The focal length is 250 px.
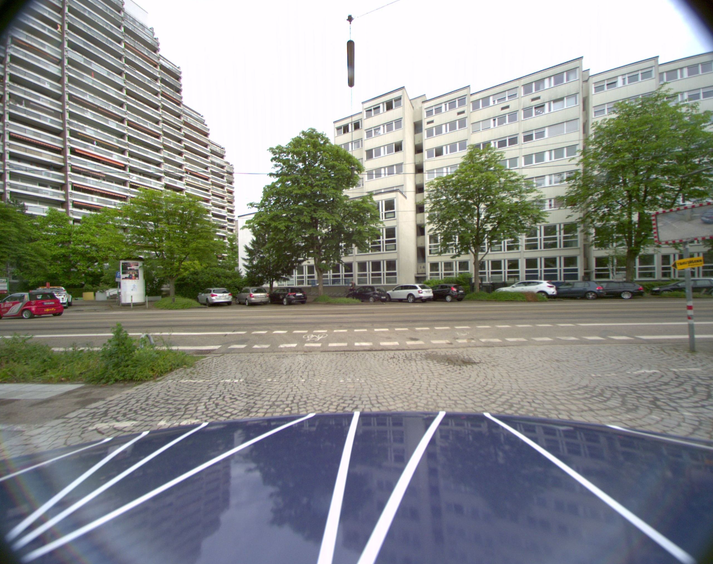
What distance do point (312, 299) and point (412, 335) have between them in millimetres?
18909

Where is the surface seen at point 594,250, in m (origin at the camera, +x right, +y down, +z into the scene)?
(28.42, -3.74, 30.17)

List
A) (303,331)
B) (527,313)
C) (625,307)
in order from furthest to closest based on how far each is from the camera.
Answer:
(625,307)
(527,313)
(303,331)

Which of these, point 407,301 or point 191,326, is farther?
point 407,301

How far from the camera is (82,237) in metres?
32.4

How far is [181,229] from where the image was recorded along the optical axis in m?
22.0

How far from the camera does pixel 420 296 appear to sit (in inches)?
758

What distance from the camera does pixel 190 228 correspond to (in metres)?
22.7

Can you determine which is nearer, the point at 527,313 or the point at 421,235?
the point at 527,313

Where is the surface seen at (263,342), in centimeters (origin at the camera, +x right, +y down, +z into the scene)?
(-296, 191, 802)

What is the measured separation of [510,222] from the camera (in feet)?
71.2

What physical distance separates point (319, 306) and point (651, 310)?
18874 millimetres

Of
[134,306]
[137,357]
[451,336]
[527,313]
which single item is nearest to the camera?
[137,357]

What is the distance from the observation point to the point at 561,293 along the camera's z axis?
2045cm

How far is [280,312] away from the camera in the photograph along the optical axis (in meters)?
15.5

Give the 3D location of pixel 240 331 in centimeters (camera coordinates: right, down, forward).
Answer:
(-444, 190, 966)

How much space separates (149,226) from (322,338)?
21.4 m

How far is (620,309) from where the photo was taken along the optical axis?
13386mm

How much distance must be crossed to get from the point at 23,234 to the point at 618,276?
59167 millimetres

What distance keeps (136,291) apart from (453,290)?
2633 cm

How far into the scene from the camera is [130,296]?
69.5ft

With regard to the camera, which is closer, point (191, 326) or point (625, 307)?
point (191, 326)

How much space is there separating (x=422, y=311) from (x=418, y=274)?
71.8ft
